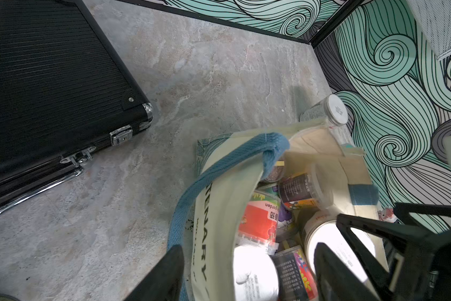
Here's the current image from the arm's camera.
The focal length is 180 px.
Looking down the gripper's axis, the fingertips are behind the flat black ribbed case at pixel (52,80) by 6.3 inches.
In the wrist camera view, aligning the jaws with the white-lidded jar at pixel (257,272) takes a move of 0.4 inches to the right and 5.5 inches down.
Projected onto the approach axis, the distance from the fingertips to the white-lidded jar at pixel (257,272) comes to 2.8 inches.
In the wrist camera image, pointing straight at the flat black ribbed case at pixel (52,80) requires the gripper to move up.
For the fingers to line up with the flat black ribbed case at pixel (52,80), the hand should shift 9.2 inches to the left.
